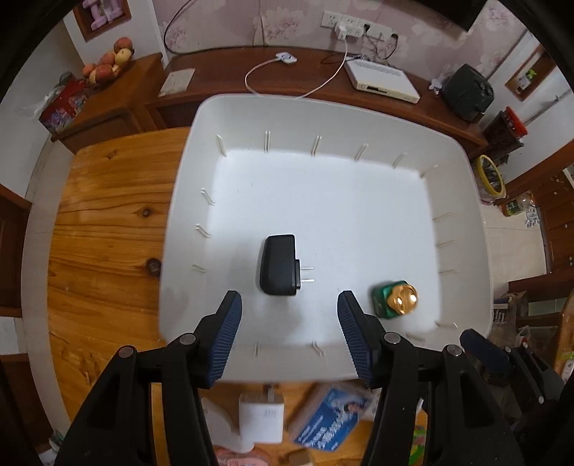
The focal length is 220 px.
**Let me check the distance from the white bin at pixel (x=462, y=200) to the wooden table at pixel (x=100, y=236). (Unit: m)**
Approx. 0.457m

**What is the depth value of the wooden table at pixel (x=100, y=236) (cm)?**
Approx. 20.8cm

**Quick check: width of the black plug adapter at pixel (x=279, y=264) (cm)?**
Approx. 3.8cm

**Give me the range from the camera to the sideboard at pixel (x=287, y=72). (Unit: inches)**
Approx. 26.9in

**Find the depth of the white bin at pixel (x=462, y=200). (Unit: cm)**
Approx. 20.3cm

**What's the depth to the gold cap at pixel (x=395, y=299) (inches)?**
Approx. 7.3in

